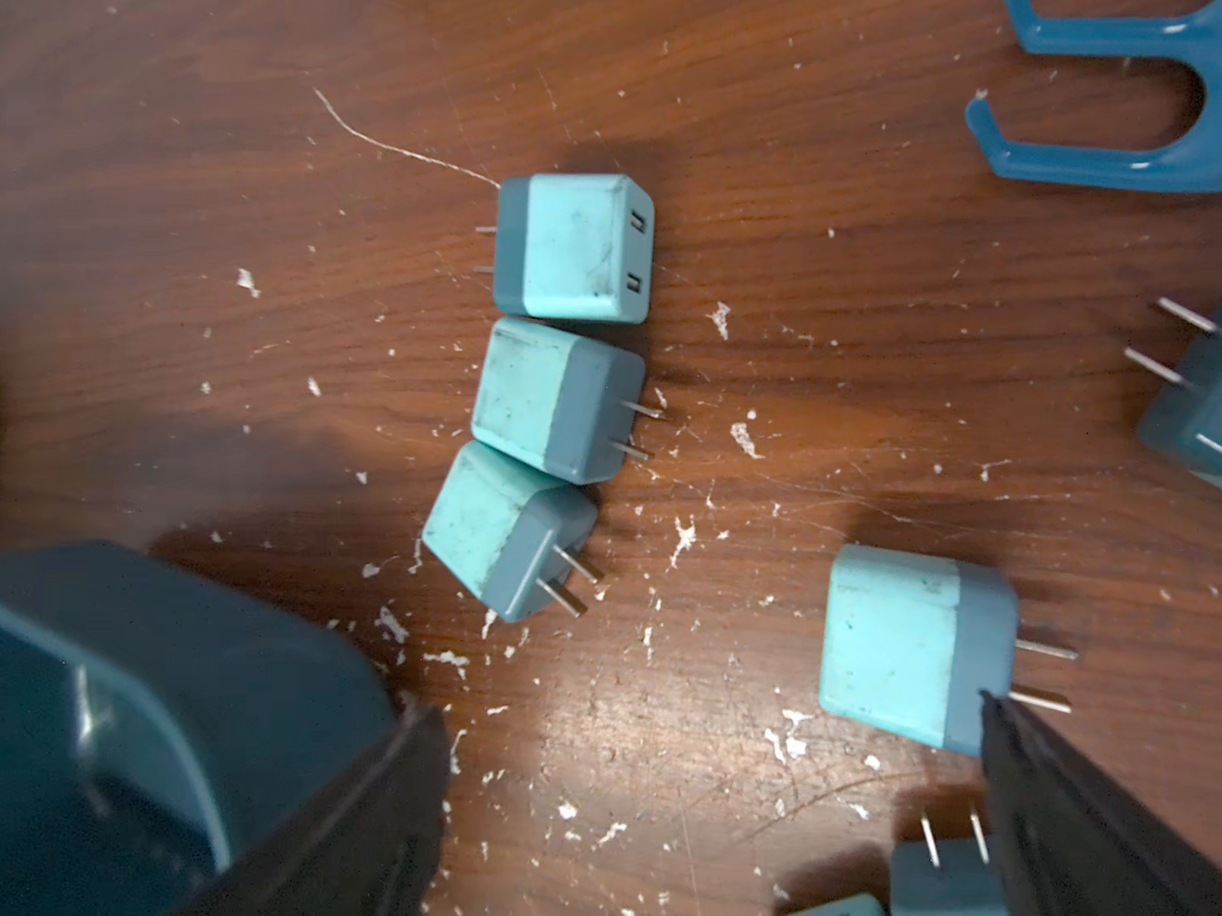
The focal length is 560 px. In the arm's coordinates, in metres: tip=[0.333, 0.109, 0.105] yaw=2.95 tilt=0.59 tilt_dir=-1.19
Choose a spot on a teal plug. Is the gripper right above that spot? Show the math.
Teal plug: pixel (573, 257)
Where the gripper would land: (788, 597)
Gap right in the picture ≈ -0.061 m
Gap up in the picture ≈ 0.099 m
Picture right, in the arm's axes = (cos(yaw), sin(yaw)) = (cos(2.95), sin(2.95)) = (-0.982, 0.190)
Picture up, in the arm's axes = (-sin(yaw), cos(yaw)) = (-0.190, -0.982)
Move = gap right × picture right + gap up × picture up = -0.061 × (-0.982, 0.190) + 0.099 × (-0.190, -0.982) = (0.041, -0.109) m
Target = tip + move = (0.333, 0.109) + (0.041, -0.109) = (0.374, 0.000) m
Distance to move = √(0.041² + (-0.109)²) = 0.116 m
Lined up (within 0.02 m)? 0.116 ≥ 0.02, so no
